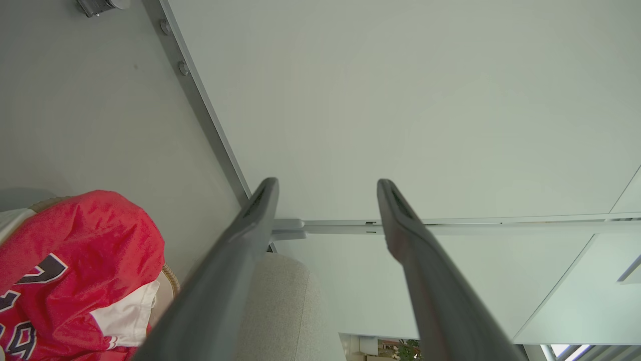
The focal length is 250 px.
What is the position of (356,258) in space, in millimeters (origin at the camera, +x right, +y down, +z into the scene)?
(147, 295, 1041)

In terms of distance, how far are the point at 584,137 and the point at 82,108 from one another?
115.5 centimetres

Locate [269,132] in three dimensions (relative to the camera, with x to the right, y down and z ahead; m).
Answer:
(-0.157, -0.174, 0.721)

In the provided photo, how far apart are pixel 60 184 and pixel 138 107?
0.820ft

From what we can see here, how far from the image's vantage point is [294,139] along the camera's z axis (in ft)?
2.384

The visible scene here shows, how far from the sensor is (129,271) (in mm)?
354

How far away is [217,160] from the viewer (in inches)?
33.37

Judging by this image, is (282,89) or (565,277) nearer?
(282,89)

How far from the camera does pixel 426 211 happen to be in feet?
2.758

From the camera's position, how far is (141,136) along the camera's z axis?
0.564 m

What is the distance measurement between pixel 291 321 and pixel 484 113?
70.4 centimetres

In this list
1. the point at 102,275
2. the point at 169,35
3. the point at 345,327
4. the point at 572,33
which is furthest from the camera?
the point at 345,327

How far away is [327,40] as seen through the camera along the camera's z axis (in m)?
0.558

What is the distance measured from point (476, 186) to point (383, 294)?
0.707m

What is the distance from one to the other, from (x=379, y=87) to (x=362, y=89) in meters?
0.043

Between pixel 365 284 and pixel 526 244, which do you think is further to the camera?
pixel 365 284

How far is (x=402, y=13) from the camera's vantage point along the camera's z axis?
0.508m

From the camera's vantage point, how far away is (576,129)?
1.915 feet

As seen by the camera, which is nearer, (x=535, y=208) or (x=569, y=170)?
(x=569, y=170)

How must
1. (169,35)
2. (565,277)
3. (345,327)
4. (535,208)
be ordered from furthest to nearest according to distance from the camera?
(345,327), (565,277), (535,208), (169,35)

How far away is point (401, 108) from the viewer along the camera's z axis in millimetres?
635

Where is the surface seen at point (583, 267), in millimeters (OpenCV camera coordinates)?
(1008, 299, 874)

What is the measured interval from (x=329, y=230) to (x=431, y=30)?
0.704 m
